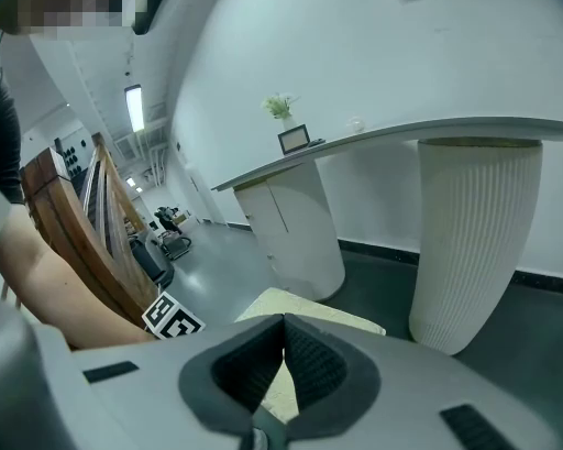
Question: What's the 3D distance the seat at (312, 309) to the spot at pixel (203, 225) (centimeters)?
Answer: Roughly 410.9cm

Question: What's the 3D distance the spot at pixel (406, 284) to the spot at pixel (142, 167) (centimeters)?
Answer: Roughly 601.4cm

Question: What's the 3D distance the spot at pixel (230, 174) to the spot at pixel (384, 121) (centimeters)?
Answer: Roughly 163.8cm

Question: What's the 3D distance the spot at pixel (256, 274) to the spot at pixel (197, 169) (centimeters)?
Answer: Roughly 225.9cm

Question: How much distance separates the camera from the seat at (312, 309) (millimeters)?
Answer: Roughly 359mm

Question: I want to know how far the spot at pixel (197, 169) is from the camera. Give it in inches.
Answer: Roughly 104.4in

